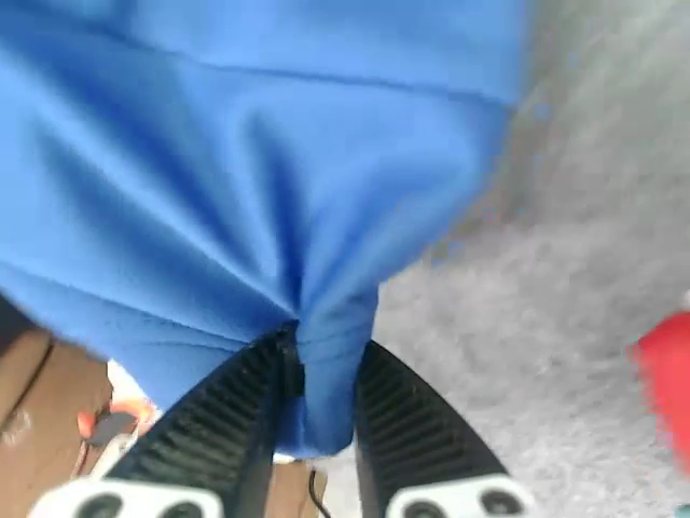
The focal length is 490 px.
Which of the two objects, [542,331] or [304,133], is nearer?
[304,133]

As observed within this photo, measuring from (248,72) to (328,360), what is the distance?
2.89 inches

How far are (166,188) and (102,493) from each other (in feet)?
0.276

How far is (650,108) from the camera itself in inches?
4.58

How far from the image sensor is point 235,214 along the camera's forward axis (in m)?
0.135

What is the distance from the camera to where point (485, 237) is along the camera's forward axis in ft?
0.505

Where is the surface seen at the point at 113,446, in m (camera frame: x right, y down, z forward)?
(-0.122, 0.103, 0.265)

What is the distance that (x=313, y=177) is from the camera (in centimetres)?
12.6

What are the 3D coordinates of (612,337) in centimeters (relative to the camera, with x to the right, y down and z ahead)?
(9.5, 2.9, 17.2)

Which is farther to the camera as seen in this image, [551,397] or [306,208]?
[551,397]

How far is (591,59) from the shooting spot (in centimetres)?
11.1

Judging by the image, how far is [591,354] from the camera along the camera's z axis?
18.0cm

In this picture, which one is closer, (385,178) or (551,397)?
(385,178)

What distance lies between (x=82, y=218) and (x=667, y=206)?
162 mm

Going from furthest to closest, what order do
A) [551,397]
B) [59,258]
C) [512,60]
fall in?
1. [551,397]
2. [59,258]
3. [512,60]

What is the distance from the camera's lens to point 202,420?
9.4 centimetres

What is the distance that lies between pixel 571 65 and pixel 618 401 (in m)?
0.144

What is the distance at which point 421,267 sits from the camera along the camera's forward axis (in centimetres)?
16.8

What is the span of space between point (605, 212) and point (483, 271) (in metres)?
0.041

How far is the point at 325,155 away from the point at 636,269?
0.334 ft

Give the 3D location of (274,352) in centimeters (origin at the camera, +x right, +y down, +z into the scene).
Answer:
(-1.6, 2.4, 12.1)

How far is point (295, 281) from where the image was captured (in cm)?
13.6

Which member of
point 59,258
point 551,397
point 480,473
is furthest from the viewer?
point 551,397
